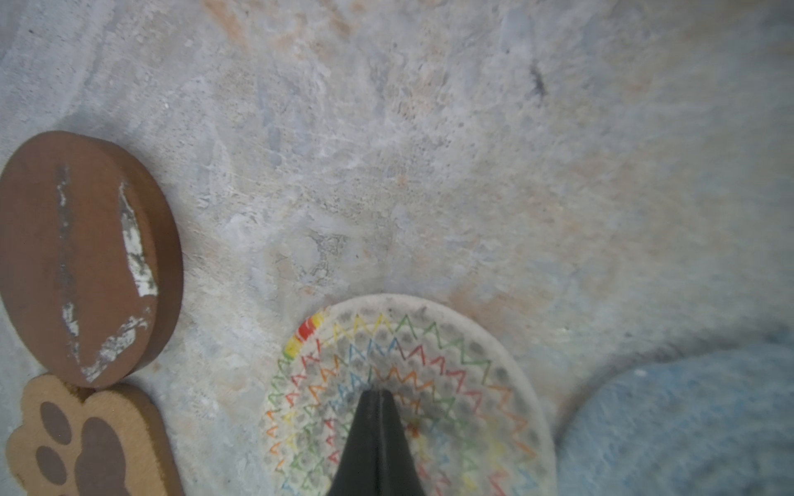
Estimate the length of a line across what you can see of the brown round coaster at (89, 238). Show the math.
True span: about 11.1 cm
Opposite edges: (91, 138), (91, 387)
Apparent span = 387 - 138 = 249 px
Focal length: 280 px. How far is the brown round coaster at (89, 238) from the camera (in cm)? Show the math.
Depth = focal length * true span / apparent span = 280 * 11.1 / 249 = 12.5 cm
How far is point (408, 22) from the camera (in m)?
0.089
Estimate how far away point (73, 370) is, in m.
0.140
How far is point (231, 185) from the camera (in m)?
0.112
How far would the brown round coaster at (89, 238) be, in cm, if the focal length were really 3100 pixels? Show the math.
Depth = focal length * true span / apparent span = 3100 * 11.1 / 249 = 138.2 cm
